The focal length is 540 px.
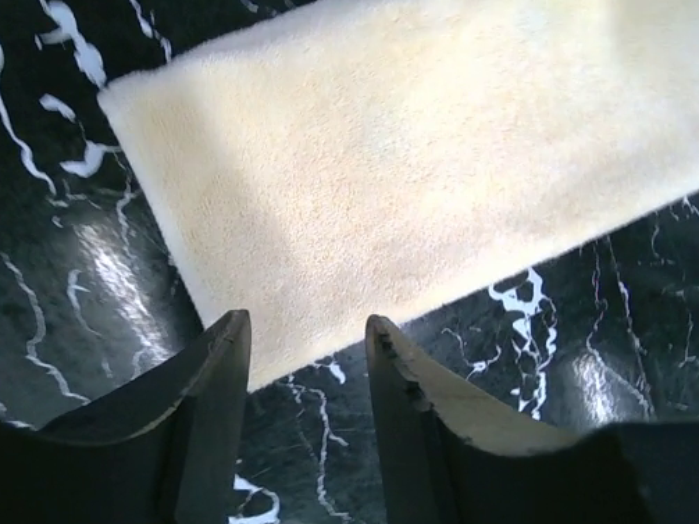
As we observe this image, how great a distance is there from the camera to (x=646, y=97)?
222 millimetres

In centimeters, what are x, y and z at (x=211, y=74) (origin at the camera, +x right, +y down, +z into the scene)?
(-4.5, -6.2, 17.5)

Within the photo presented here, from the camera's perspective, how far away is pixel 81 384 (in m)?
0.210

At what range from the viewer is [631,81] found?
21.9cm

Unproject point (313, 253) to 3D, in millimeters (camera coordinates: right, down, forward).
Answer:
(-13, -3, 197)

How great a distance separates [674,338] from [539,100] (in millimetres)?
157

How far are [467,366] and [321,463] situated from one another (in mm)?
81

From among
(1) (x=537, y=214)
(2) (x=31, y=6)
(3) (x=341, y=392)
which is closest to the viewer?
(2) (x=31, y=6)

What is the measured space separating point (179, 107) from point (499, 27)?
11.9 centimetres

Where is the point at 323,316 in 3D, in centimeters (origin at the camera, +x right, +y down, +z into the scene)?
(-1.0, 2.0, 19.8)

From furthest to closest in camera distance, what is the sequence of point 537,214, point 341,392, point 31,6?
1. point 341,392
2. point 537,214
3. point 31,6

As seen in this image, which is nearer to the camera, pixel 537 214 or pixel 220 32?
pixel 220 32

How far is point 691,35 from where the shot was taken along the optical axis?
0.225 meters

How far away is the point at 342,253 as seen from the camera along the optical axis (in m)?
0.200

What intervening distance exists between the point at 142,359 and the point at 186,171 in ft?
0.276

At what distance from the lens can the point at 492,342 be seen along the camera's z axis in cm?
25.7

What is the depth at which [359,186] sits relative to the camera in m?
0.198

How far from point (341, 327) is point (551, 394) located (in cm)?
13.3

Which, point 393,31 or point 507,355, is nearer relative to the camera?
point 393,31

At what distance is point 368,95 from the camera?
192 millimetres

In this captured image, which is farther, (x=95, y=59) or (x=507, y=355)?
(x=507, y=355)

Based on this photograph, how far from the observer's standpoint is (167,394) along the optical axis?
0.086m

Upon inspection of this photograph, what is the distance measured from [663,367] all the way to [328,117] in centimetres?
22.3
